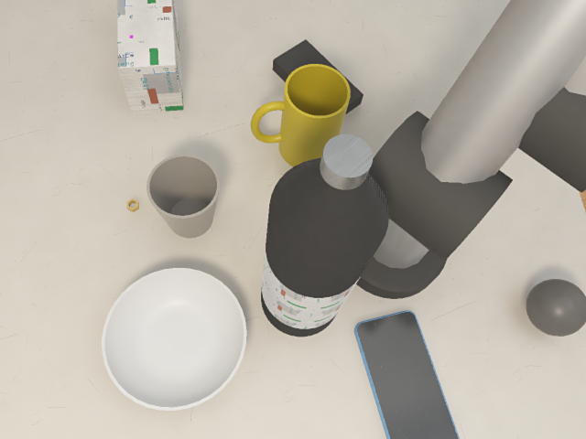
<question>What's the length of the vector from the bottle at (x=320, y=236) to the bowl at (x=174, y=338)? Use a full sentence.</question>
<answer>The distance of the bottle at (x=320, y=236) from the bowl at (x=174, y=338) is about 28.1 cm.</answer>
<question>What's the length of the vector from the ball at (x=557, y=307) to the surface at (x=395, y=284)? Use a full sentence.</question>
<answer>The distance of the ball at (x=557, y=307) from the surface at (x=395, y=284) is about 16.8 cm.</answer>
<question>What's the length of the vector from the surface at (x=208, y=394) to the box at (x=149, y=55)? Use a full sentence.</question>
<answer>The distance of the surface at (x=208, y=394) from the box at (x=149, y=55) is about 37.5 cm.</answer>
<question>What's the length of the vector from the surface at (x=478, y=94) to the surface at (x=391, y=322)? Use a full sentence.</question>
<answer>The distance of the surface at (x=478, y=94) from the surface at (x=391, y=322) is about 28.4 cm.</answer>
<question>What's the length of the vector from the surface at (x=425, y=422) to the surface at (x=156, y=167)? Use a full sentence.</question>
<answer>The distance of the surface at (x=425, y=422) from the surface at (x=156, y=167) is about 38.2 cm.</answer>
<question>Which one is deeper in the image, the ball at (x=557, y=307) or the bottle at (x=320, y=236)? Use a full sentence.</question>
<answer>Of the two, the bottle at (x=320, y=236) and the ball at (x=557, y=307), the farther is the ball.</answer>
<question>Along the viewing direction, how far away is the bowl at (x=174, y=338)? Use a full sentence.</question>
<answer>The distance from the camera to the bowl at (x=174, y=338) comes out to 57.5 cm.</answer>
